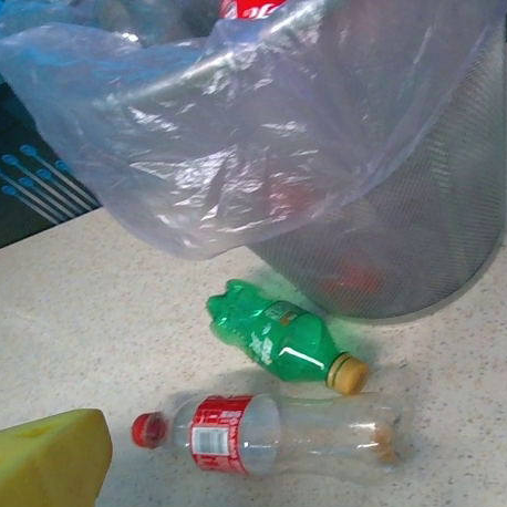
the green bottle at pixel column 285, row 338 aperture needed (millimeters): 56
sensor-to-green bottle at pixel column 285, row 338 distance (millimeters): 346
